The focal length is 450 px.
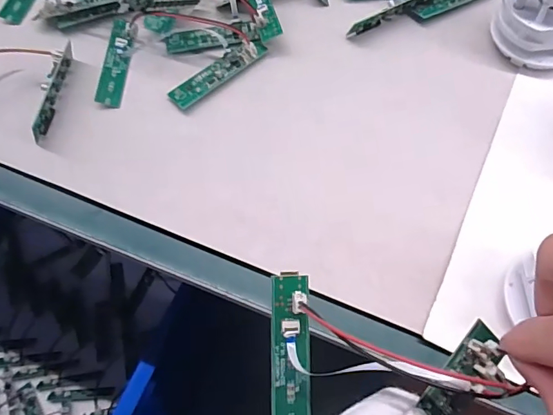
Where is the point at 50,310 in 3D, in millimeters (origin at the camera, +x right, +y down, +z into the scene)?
(-323, 148, 676)

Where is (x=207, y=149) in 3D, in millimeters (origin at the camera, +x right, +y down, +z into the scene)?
(-48, -41, 325)

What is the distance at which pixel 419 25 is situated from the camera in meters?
0.348

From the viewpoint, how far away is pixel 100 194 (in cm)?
30.8

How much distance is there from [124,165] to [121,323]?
1.326ft

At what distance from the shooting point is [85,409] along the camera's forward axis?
612 millimetres

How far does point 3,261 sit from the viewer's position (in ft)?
2.326

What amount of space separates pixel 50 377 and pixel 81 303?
10.3cm

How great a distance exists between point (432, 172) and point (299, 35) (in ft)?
0.512

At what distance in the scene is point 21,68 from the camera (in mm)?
355

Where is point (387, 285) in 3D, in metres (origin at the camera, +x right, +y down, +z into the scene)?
(0.065, 0.046, 0.265)

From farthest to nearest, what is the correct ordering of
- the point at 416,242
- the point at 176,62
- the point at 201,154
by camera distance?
the point at 176,62, the point at 201,154, the point at 416,242

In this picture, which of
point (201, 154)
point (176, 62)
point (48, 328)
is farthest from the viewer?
point (48, 328)

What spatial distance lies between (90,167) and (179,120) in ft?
0.227

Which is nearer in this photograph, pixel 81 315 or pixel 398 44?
pixel 398 44

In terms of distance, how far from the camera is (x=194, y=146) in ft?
1.072

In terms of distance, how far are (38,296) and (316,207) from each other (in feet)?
1.822

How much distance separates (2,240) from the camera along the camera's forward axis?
2.328 ft

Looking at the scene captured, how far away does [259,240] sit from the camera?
288 millimetres

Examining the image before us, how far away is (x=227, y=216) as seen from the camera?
0.979 ft

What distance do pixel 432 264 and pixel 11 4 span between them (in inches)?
15.91

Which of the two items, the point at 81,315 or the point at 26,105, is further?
the point at 81,315

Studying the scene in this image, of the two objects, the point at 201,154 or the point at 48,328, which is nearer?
the point at 201,154
